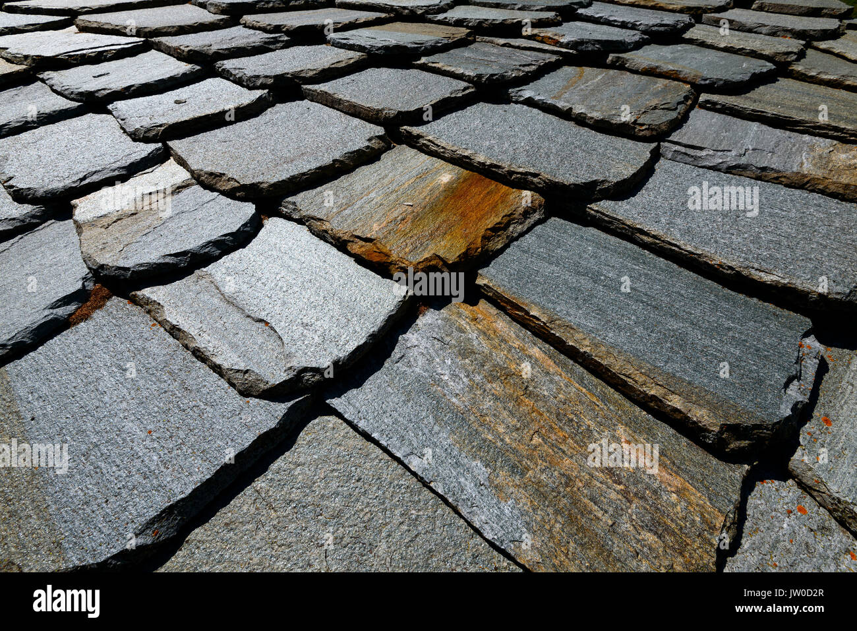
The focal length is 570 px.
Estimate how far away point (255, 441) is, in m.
0.513
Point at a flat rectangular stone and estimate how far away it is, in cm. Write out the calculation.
Position in the image: (537, 449)
Opposite edges: (376, 360), (716, 545)
Apparent span = √((716 - 376)² + (545 - 360)²) = 387 px
True span ≈ 35.0 cm
Distance = focal length × true span / apparent span = 570 × 35.0 / 387 = 51.6 cm
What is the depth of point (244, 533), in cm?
47.7
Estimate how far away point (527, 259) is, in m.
0.657
